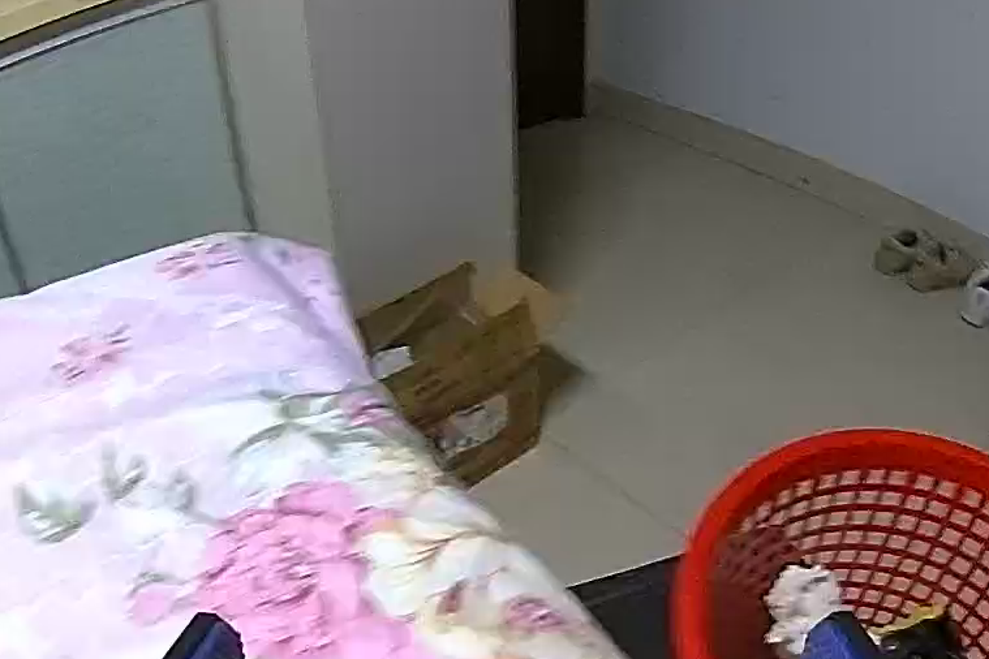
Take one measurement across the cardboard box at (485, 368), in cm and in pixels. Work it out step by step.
Real span ≈ 29.6 cm
Opposite edges: (431, 281), (532, 444)
Span in pixels = √((532 - 431)² + (444 - 281)²) = 192 px
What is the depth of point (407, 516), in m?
0.280
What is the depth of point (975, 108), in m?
1.544
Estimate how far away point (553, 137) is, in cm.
226.9
